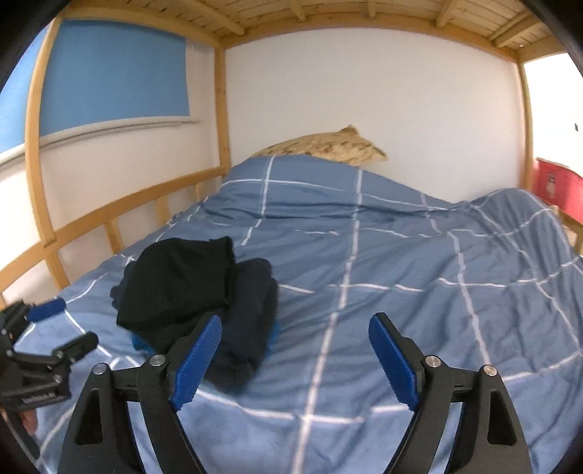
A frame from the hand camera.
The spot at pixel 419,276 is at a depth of 45.3 cm.
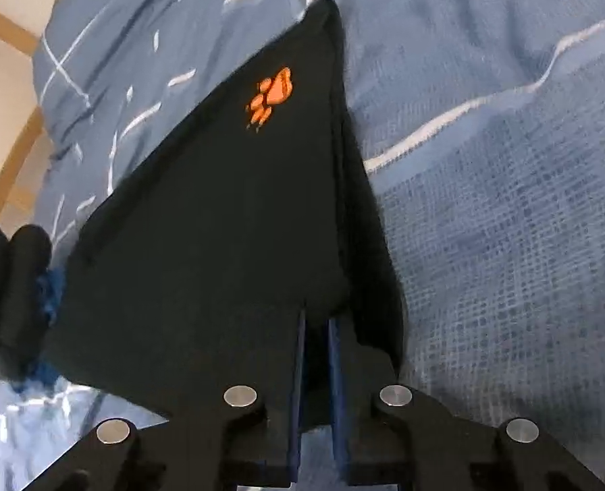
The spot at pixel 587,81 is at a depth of 8.2 cm.
